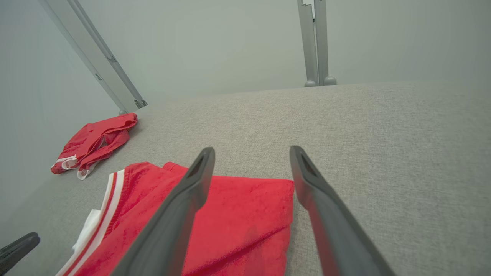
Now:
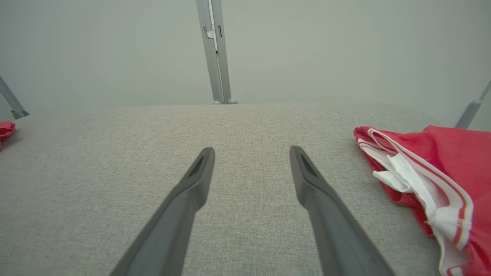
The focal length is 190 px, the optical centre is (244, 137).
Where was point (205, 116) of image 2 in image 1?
[316, 104]
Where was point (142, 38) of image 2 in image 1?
[232, 20]
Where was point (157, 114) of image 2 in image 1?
[257, 102]
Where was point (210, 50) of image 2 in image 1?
[307, 18]
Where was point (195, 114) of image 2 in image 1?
[300, 100]
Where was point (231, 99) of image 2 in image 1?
[328, 77]
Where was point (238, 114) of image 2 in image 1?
[363, 100]
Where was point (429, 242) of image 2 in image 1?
out of view
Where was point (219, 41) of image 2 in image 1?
[317, 7]
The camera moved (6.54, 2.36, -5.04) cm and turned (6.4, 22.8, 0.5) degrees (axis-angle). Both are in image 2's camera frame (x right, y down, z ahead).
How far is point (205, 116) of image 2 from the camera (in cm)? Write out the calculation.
Same point in image 1: (316, 104)
Lens distortion: small
With the camera's turn undone = (316, 104) rotated by (-6.4, -22.8, -0.5) degrees = (237, 127)
Parallax in x = 237 - 205 = 32 px
Pixels from centre = 237 - 244 = -7 px
Depth = (focal length * move right - pixels from centre * move ahead) / parallax = (190 * 6.54 - (-7) * (-5.04)) / 32 = (1242.6 - 35.28) / 32 = 1207.32 / 32 = 37.7 cm
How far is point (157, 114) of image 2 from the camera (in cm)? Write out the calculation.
Same point in image 1: (257, 102)
Lens distortion: small
With the camera's turn undone = (257, 102) rotated by (-6.4, -22.8, -0.5) degrees = (179, 123)
Parallax in x = 179 - 157 = 22 px
Pixels from centre = 179 - 244 = -65 px
Depth = (focal length * move right - pixels from centre * move ahead) / parallax = (190 * 6.54 - (-65) * (-5.04)) / 22 = (1242.6 - 327.6) / 22 = 915 / 22 = 41.6 cm
